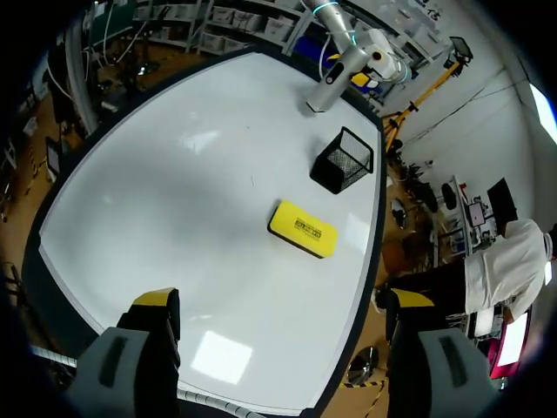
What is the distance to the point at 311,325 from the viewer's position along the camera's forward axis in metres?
0.25

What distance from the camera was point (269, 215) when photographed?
0.29 meters

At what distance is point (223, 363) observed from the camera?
178 mm

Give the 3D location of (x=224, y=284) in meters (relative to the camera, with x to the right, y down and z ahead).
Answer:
(-0.079, 0.095, 0.224)

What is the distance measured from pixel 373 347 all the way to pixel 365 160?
1527 millimetres

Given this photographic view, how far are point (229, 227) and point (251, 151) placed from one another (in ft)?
0.48

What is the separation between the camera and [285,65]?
0.53m

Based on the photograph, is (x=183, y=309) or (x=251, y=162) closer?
(x=183, y=309)

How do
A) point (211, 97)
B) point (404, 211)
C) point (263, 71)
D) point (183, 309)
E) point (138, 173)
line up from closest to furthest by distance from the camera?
1. point (183, 309)
2. point (138, 173)
3. point (211, 97)
4. point (263, 71)
5. point (404, 211)

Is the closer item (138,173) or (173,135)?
(138,173)

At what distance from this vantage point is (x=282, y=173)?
32.6 cm

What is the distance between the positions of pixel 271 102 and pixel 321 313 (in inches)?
18.38

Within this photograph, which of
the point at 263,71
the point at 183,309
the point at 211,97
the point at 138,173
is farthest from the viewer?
the point at 263,71

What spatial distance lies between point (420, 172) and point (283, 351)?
3125mm

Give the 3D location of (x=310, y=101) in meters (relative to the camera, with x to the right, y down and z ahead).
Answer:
(0.062, -0.253, 0.359)

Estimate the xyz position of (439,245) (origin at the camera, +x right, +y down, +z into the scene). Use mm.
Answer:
(2089, 430, 1771)

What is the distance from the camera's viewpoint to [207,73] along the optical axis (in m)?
0.36

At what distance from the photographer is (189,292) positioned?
0.660 feet

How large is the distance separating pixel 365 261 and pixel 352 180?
16.2 centimetres

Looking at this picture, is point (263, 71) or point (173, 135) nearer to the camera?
point (173, 135)

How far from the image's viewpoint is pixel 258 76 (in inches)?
16.90

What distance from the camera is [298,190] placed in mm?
327

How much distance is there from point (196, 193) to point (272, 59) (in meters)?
0.62
